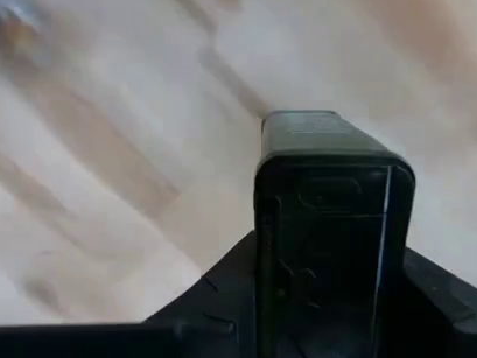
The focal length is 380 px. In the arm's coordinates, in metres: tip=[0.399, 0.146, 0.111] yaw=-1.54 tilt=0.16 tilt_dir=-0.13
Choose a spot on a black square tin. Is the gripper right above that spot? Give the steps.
Black square tin: pixel (332, 232)
Going straight down, the gripper lands at: (319, 245)
Gap right in the image ≈ -0.002 m
Gap up in the image ≈ 0.016 m
Image right, in the arm's axes = (cos(yaw), sin(yaw)) = (cos(-1.54), sin(-1.54)) = (0.031, -1.000)
Image up, in the arm's axes = (-sin(yaw), cos(yaw)) = (1.000, 0.031)
Move = gap right * image right + gap up * image up = -0.002 * (0.031, -1.000) + 0.016 * (1.000, 0.031) = (0.016, 0.002) m
New position = tip + move = (0.399, 0.146) + (0.016, 0.002) = (0.415, 0.148) m
Distance to move = sqrt(0.016^2 + 0.002^2) = 0.016 m
Lined up (within 0.02 m)? 0.016 < 0.02, so yes
